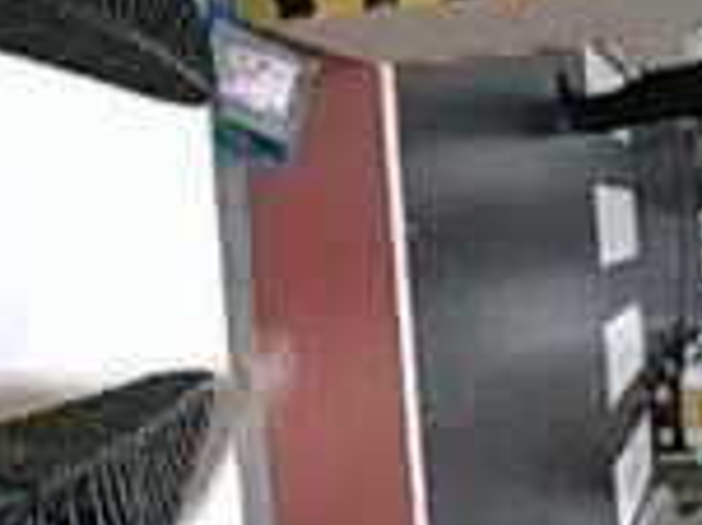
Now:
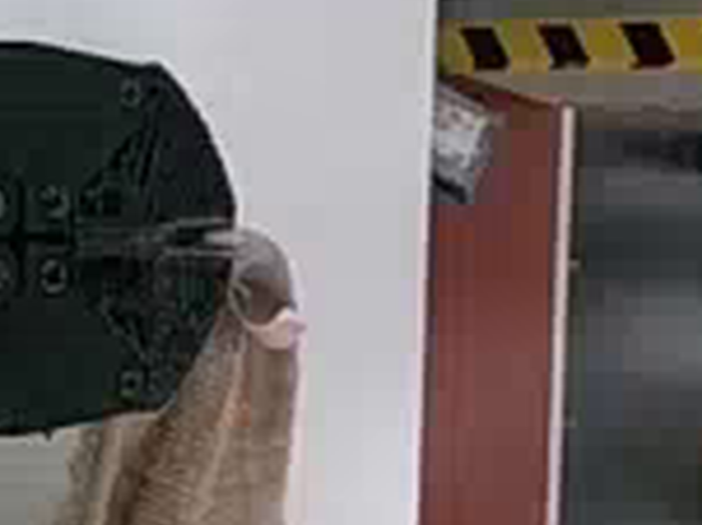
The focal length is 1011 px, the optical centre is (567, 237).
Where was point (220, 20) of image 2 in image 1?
out of view
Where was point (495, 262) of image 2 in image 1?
[325, 230]
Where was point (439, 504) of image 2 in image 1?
[293, 490]
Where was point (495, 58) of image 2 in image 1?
[301, 3]
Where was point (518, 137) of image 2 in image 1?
[334, 88]
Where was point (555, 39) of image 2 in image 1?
out of view
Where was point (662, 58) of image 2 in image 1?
out of view
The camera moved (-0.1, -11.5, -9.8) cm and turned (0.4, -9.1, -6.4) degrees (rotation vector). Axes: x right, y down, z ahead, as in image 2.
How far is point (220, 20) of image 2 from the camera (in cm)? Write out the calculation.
Same point in image 1: out of view, so can't triangulate
Depth ≈ 42.2 cm
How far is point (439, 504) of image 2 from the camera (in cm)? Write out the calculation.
Same point in image 1: (293, 490)
Lens distortion: small
Without the rotation = (293, 490) rotated by (-0.4, 9.1, 6.4) degrees = (433, 467)
Parallax in y = 467 − 504 = -37 px
Pixels from centre = 467 − 237 = 230 px
Depth = (focal length × move down − pixels from centre × move ahead) / parallax = (1011 × (-11.5) − 230 × (-9.8)) / (-37) = (-11626.5 − (-2254)) / (-37) = -9372.5 / (-37) = 253.3 cm
